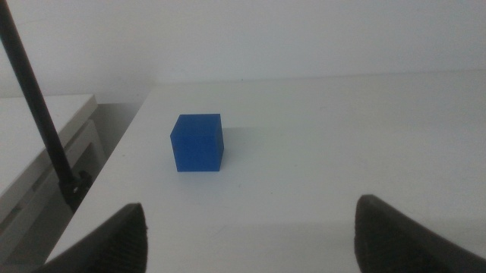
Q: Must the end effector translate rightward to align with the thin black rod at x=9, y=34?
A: No.
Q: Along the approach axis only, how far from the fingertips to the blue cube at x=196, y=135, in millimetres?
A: 240 mm along the approach axis.
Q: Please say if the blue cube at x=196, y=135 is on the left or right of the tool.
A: Looks like left.
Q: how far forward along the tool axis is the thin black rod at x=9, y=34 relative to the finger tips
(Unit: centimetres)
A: It's 28.3 cm.
